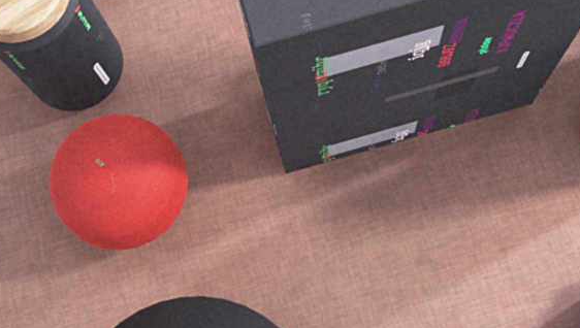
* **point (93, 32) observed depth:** 509 millimeters
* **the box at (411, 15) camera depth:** 369 millimeters
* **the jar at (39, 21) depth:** 456 millimeters
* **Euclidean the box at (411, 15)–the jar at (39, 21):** 202 millimeters
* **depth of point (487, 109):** 543 millimeters
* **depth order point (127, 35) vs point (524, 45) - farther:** point (127, 35)
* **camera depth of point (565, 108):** 558 millimeters
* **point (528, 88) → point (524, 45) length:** 81 millimeters
